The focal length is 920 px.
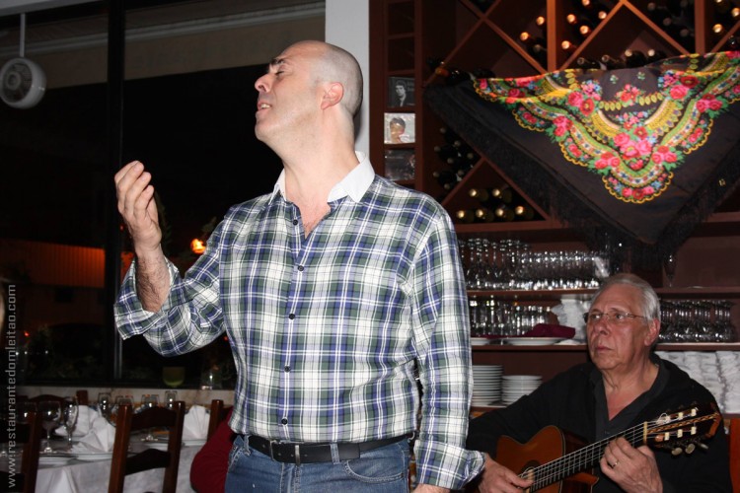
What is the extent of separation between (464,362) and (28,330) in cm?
479

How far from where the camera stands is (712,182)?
141 inches

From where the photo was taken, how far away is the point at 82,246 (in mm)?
5820

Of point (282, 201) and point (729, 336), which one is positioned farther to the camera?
point (729, 336)

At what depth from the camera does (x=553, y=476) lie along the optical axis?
2.67 metres

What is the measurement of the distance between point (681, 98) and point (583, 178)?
0.49 m

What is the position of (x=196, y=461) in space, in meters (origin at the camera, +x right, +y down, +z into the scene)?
(-0.49, 0.61, 2.60)

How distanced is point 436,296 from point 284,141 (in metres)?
0.43

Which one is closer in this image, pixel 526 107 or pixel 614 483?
pixel 614 483

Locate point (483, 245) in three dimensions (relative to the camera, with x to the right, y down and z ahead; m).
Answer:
(0.50, -0.01, 3.98)

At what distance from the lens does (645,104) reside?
3717 millimetres

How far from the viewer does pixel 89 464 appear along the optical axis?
10.5ft

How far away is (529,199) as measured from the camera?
3.91 m

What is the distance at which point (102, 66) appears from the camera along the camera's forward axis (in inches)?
244

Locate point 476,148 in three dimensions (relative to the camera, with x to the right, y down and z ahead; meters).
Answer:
(0.47, -0.43, 4.02)

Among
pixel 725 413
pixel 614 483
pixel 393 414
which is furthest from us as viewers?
pixel 725 413

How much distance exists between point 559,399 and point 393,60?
193cm

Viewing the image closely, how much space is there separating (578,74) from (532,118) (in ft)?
0.86

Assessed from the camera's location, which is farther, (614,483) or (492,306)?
(492,306)

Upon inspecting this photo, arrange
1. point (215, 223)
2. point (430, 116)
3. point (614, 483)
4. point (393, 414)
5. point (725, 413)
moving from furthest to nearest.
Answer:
point (215, 223)
point (430, 116)
point (725, 413)
point (614, 483)
point (393, 414)

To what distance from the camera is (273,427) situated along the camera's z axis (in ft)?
5.18

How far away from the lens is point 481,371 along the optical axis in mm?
3975

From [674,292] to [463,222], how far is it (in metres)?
0.93
